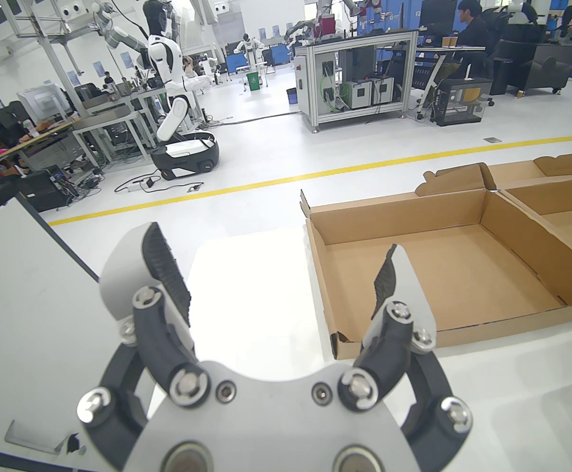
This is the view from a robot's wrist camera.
i need the depth for the surface at [397, 371]
(Unit: mm) Tell me briefly.
Answer:
Roughly 66 mm.
Let me check the distance from the surface at [32, 100] to the surface at [419, 127]. (Unit: mm) Tell me briefly.
Answer:
About 4801 mm.
Need to know if the surface at [173, 242] is further from the camera than the surface at [181, 354]. Reply YES or NO.
Answer:
YES.
Say how much deeper the surface at [419, 127] sits than the surface at [297, 278]. (Unit: mm) Tell me briefly.
Answer:
Close to 2153 mm.
